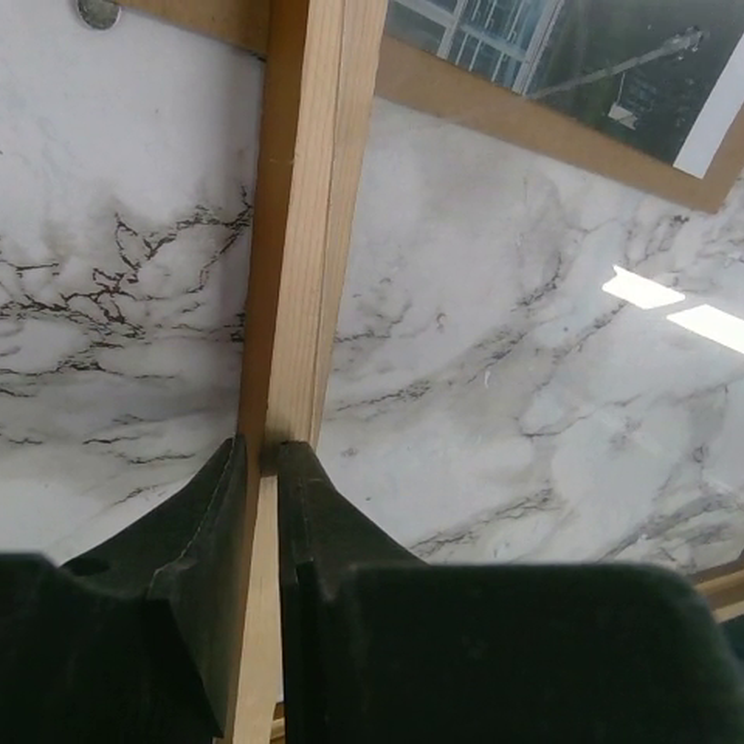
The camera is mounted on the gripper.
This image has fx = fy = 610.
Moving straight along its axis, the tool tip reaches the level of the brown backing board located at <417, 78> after 2 in.
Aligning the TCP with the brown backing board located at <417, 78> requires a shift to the right.
